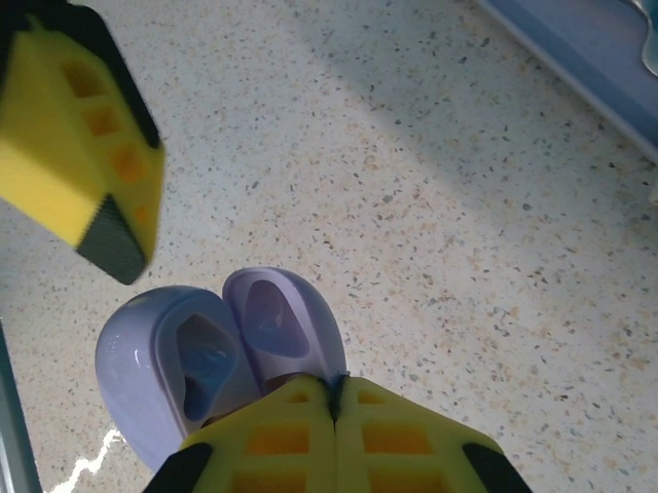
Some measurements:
Looking at this photo, what's the depth of the surface at [370, 207]? 20.4 cm
Answer this for the image: the lid @ [280, 317] closer to the camera than the surface at [367, 318]? (yes/no) Yes
Could you check which is nearer to the camera, the surface at [231, 313] or the surface at [619, 394]? The surface at [231, 313]
Depth difference? the surface at [8, 335] vs. the surface at [462, 429]. 29.7 cm
How much distance separates the camera from the surface at [89, 120]? 10.2 cm
